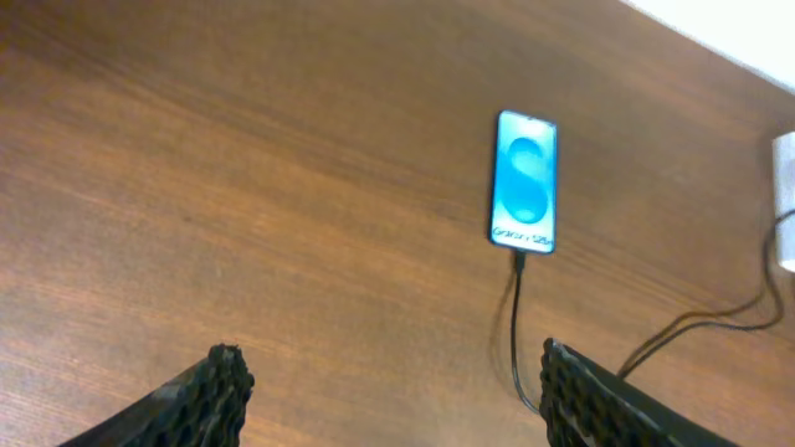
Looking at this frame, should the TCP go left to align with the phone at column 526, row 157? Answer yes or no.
No
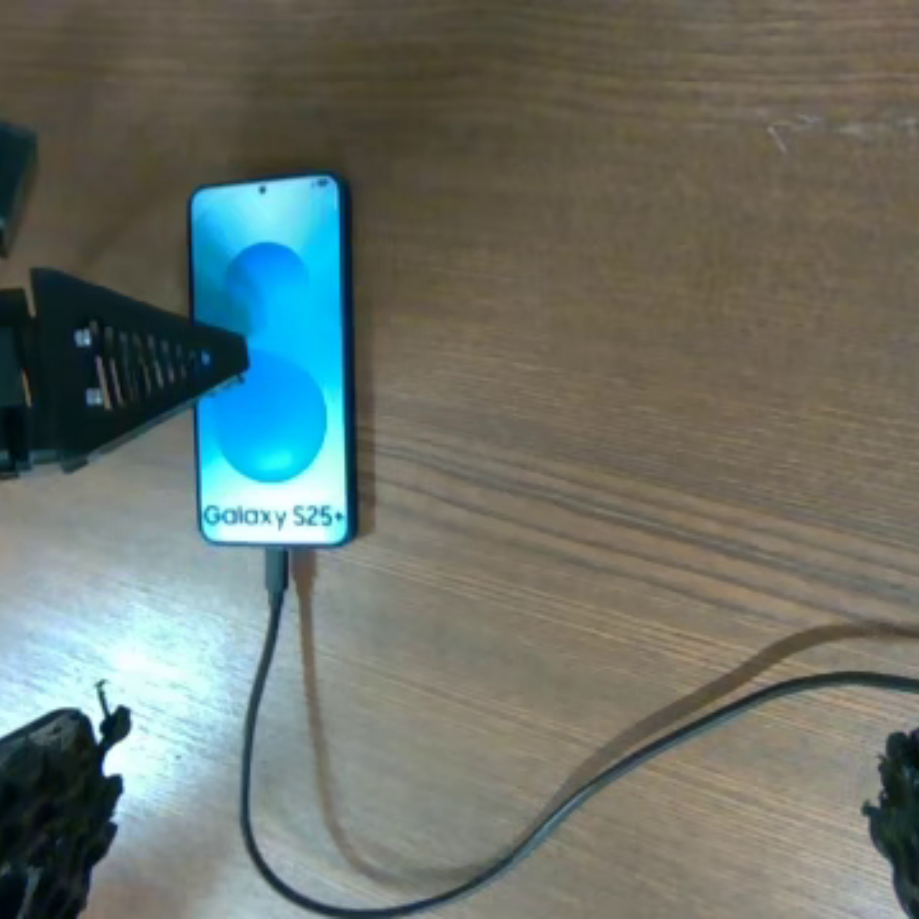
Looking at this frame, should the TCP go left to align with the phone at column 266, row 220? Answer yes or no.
Yes
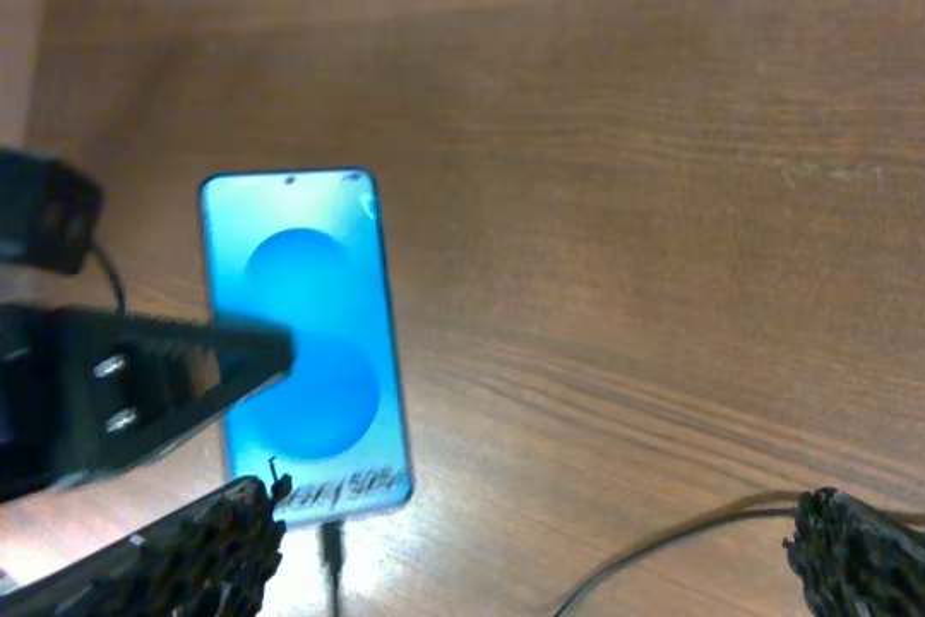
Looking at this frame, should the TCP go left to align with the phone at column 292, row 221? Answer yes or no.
Yes
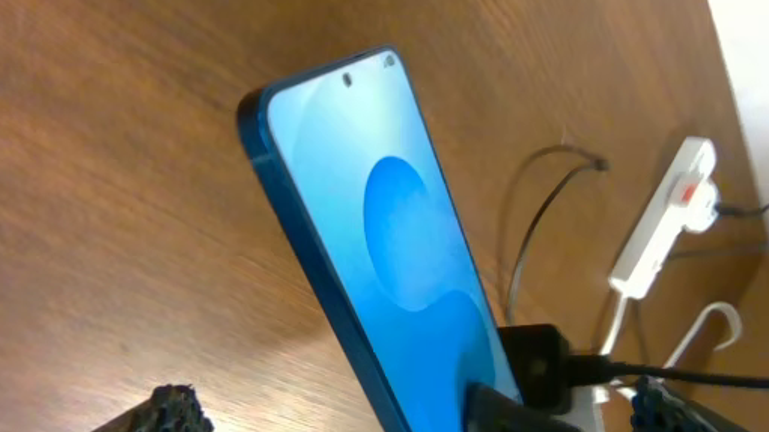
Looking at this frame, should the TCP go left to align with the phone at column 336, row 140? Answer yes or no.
Yes
